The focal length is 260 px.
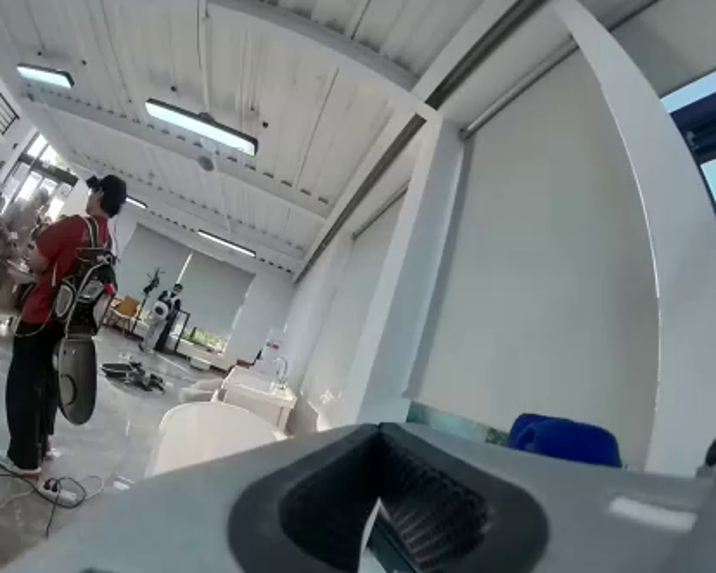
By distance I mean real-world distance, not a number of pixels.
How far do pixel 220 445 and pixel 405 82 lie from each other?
2391 millimetres

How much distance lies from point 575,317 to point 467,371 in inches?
13.13

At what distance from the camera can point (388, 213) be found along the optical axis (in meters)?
2.220

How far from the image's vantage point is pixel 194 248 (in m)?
4.689

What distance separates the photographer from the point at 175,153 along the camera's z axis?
255.4 centimetres

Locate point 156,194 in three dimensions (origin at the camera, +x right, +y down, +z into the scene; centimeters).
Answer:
(-351.3, -161.5, 390.3)

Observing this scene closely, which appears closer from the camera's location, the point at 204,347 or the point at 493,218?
the point at 493,218

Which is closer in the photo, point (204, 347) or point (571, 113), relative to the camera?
point (571, 113)

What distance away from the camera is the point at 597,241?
462 mm

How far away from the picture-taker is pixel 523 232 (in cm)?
70.6

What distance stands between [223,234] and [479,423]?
484.3 centimetres

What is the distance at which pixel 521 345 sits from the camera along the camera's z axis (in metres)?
0.563

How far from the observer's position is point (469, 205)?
104.3 centimetres

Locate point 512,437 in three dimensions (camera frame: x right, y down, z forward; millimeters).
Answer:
(96, 95, 133)

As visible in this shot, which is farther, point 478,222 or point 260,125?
point 260,125

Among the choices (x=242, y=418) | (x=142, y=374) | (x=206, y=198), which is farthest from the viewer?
(x=206, y=198)

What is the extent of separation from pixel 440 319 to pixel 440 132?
3.398 feet

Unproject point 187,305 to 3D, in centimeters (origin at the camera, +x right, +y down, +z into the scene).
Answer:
(-322.5, 32.9, 453.6)

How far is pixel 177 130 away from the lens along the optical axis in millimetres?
2469

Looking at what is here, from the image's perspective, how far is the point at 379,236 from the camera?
7.121ft

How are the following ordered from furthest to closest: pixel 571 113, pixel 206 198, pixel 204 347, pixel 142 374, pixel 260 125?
pixel 204 347
pixel 206 198
pixel 142 374
pixel 260 125
pixel 571 113

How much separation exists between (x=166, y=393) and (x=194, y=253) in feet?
9.520

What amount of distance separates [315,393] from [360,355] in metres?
1.076
